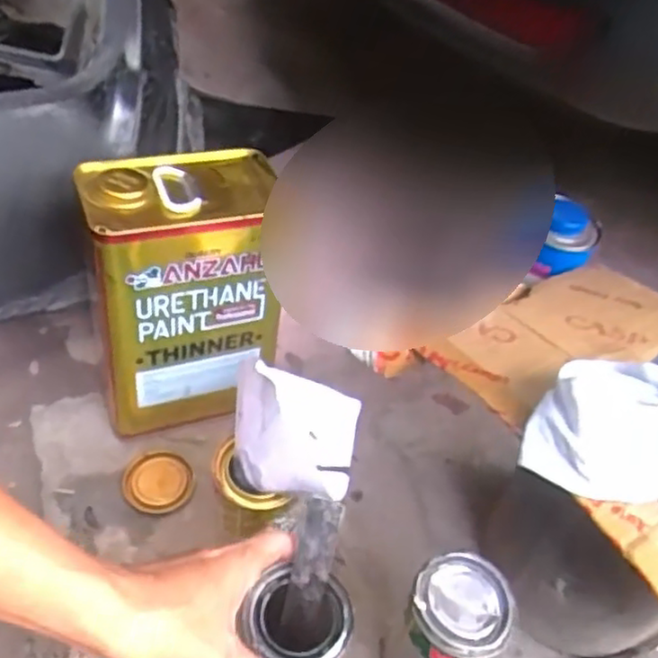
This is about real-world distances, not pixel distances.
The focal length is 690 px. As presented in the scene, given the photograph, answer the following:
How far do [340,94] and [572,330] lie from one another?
0.636 metres

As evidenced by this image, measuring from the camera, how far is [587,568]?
0.512 metres

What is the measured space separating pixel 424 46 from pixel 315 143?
1.056 feet

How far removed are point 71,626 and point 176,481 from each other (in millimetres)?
296

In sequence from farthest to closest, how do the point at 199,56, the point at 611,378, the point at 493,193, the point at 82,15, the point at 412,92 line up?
the point at 199,56 > the point at 493,193 > the point at 412,92 > the point at 82,15 > the point at 611,378

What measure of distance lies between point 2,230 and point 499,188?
27.57 inches

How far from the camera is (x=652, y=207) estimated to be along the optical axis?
0.997 metres

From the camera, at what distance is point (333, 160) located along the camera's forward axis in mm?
1142

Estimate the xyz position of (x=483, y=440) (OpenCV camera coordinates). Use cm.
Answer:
(16.2, 11.7, 72.6)

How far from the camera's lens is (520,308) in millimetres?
589

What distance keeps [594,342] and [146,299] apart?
36.7 cm

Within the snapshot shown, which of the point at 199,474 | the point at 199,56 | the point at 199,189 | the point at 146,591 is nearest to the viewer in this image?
the point at 146,591

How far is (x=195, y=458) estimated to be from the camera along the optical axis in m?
0.672

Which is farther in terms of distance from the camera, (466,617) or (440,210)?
(440,210)

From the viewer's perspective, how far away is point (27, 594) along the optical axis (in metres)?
0.335

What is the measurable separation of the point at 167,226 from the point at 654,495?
392mm

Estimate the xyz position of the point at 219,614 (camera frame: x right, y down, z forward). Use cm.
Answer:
(-6.3, 16.5, 39.9)

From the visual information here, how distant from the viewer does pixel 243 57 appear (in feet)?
3.867

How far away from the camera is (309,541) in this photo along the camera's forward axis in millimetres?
461

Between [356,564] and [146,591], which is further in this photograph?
[356,564]

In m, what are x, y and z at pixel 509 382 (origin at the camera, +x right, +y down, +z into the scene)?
(0.134, 0.040, 0.512)

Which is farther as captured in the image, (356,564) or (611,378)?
(356,564)

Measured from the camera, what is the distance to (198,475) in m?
0.660
